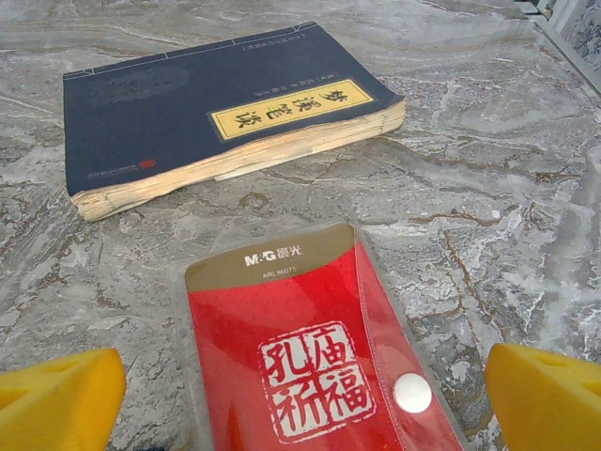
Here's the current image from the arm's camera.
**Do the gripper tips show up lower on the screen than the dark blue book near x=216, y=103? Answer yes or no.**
yes

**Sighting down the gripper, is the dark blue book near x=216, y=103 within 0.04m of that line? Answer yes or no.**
no

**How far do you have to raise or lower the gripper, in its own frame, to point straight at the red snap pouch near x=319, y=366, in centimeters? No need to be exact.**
down 3cm

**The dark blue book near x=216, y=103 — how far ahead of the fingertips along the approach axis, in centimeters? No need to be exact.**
16cm

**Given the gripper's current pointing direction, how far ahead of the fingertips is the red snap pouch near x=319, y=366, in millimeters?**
29mm

